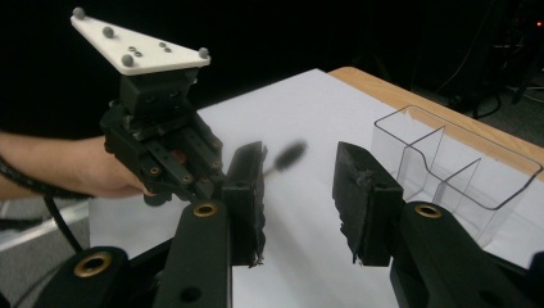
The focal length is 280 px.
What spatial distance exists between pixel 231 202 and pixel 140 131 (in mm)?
160

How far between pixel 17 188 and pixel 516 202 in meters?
0.450

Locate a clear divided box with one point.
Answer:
(449,167)

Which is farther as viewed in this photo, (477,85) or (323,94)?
(477,85)

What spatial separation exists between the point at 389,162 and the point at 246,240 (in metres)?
0.257

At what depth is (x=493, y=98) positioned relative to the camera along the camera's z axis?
5.082 feet

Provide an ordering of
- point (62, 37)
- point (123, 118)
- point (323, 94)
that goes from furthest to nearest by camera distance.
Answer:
point (62, 37)
point (323, 94)
point (123, 118)

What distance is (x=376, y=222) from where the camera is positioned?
7.3 cm

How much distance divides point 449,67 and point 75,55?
1.559 meters

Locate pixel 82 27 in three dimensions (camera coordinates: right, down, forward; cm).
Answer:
(-12.7, -8.5, 18.7)

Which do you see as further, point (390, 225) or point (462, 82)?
point (462, 82)

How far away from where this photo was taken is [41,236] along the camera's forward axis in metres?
1.178

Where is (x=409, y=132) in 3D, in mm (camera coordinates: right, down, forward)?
(155, -23, 312)

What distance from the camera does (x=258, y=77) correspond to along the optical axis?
107.2cm

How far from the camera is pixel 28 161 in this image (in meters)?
0.258

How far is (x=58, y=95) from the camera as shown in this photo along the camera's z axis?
2.462ft

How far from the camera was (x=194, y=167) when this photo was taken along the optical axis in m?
0.225

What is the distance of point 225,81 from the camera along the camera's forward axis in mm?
986
